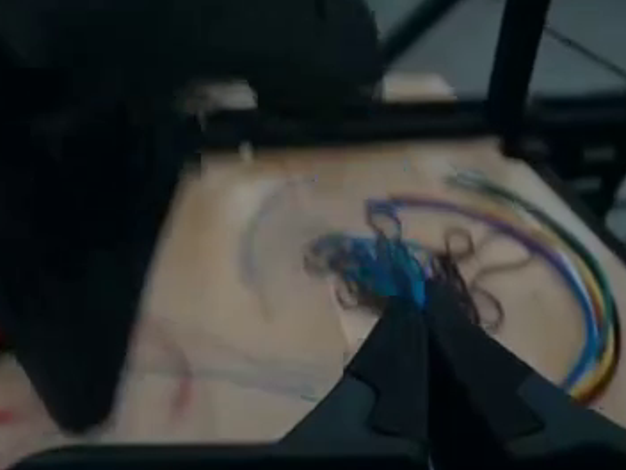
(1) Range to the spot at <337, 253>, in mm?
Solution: 459 mm
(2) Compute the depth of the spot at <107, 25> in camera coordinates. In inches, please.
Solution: 3.8 in
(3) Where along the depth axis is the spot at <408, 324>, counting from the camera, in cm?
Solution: 9.1 cm
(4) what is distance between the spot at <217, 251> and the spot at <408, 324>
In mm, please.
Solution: 381 mm
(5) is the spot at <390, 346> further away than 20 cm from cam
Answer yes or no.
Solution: No
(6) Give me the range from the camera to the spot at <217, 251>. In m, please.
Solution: 0.462 m
